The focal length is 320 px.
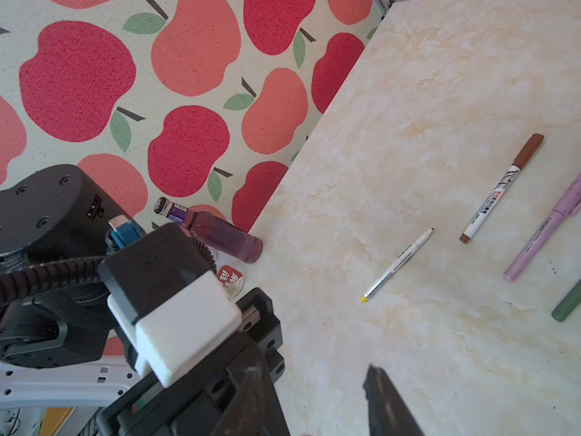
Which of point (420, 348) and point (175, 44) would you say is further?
point (175, 44)

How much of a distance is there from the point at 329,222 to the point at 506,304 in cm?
29.0

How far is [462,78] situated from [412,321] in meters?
0.346

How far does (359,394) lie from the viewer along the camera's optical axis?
38.5 cm

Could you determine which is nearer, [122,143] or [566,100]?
[566,100]

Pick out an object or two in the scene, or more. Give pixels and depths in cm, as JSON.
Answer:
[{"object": "yellow-tipped pen", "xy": [397, 265], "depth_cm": 41.3}]

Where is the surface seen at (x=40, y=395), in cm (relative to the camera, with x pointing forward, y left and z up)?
(38.3, 27.6, -18.5)

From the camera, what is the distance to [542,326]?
27.9cm

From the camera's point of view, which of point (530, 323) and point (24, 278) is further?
point (530, 323)

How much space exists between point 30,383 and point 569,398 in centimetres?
53.9

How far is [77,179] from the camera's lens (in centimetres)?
18.3

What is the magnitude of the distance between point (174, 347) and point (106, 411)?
0.292ft

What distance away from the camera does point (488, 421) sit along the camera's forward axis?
0.284 metres

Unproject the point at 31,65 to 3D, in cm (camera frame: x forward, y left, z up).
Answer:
(50.7, 39.4, 21.9)

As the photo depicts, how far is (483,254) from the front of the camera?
1.114ft

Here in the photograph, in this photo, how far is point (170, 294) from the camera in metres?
0.115

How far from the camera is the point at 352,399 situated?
0.389 meters

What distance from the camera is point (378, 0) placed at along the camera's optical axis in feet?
2.333
